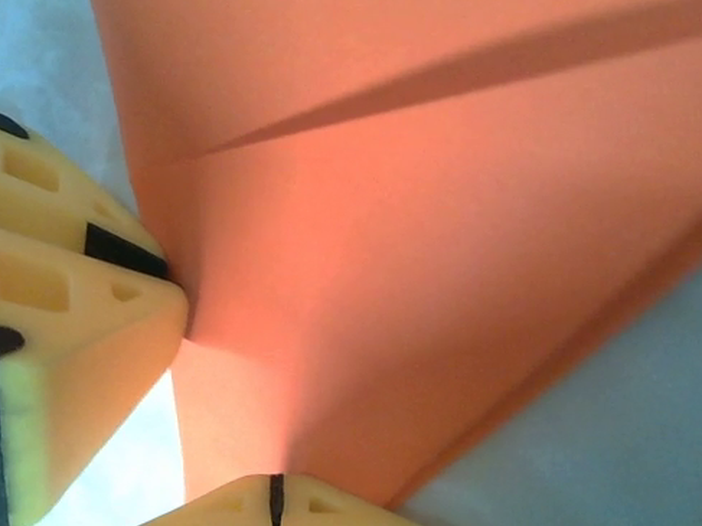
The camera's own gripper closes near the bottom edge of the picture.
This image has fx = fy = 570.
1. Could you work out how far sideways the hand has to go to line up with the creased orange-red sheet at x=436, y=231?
Probably 1.8 centimetres right.
